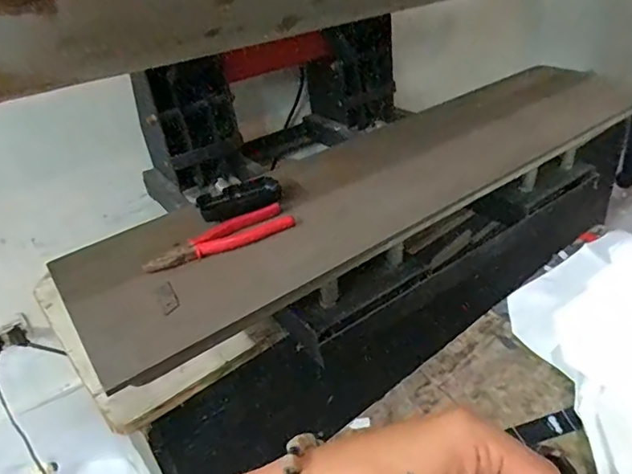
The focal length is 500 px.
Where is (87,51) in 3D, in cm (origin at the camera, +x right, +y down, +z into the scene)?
(-24.1, -19.7, 53.9)

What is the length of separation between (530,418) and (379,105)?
2.731 feet

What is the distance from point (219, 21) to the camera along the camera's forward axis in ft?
2.184

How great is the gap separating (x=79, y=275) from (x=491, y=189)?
541mm

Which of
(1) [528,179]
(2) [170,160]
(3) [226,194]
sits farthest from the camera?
(2) [170,160]

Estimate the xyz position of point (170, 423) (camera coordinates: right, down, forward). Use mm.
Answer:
(-177, 228, 618)

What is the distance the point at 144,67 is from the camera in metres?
0.662

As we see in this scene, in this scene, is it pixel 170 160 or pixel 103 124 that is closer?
pixel 103 124

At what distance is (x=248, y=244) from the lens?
0.604 metres

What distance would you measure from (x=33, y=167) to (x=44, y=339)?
0.375 m

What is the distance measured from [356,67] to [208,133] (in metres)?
0.395

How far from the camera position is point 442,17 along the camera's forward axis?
4.619ft

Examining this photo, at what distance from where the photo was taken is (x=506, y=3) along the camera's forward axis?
1.541 metres

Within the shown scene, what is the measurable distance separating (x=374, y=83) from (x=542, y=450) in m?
0.866

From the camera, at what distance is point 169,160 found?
0.931 meters

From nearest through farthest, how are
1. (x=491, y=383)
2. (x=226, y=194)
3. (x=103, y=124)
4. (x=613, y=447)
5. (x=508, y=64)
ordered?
1. (x=613, y=447)
2. (x=491, y=383)
3. (x=226, y=194)
4. (x=103, y=124)
5. (x=508, y=64)

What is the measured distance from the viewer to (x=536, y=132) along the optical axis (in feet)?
2.453

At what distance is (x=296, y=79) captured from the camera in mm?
1133

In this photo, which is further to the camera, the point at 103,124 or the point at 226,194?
the point at 103,124

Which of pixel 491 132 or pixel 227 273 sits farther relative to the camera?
pixel 491 132

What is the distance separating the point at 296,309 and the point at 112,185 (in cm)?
59.3

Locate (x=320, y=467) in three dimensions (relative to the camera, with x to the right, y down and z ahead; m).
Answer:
(0.003, 0.117, 0.255)

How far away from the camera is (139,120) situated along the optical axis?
0.847 meters
